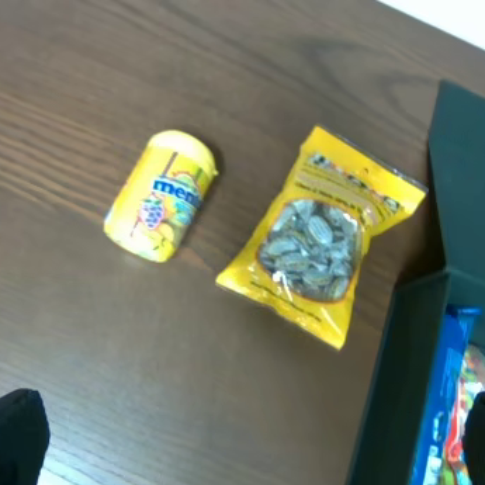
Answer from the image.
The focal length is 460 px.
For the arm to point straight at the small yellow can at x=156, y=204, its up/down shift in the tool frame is 4.0 cm down.
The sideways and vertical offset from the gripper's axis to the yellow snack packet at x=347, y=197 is 7.8 cm to the right and 5.2 cm down.
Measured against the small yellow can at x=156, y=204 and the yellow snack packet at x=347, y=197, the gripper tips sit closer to the small yellow can.
